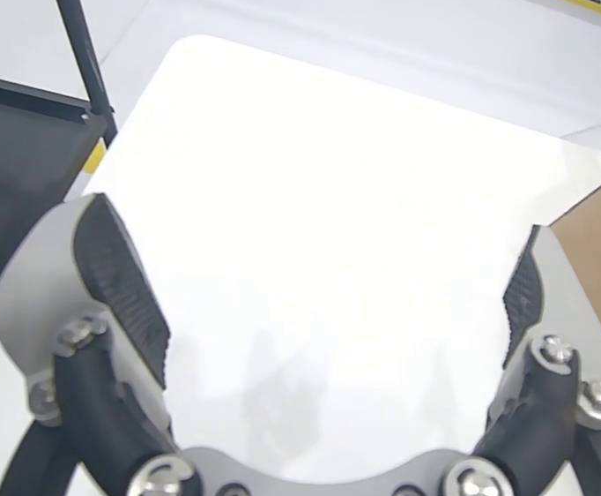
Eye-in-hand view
- Next: depth of the spot at 133,9 minus depth of the spot at 285,288. (Unit: centimetres) Tell me briefly.
- by 100.7cm
- Is the spot at 191,313 nearer to the camera than the spot at 485,241, or the other way round? Tell me briefly.
- The spot at 191,313, I think.
- the depth at the spot at 241,213? (Unit: centimetres) Tell me briefly.
- Roughly 30.6cm.
- Estimate depth: the spot at 267,400. (Unit: centimetres) Tell me briefly.
- Estimated at 25.5cm.
- How far does the camera sit from the spot at 263,279? (Unit: centimetres) Tell me briefly.
- Around 28.7cm.
- Calculate the distance from the spot at 485,241 to the spot at 267,400. (Unit: centimetres) Answer in a sentence.
- That's roughly 20.6cm.
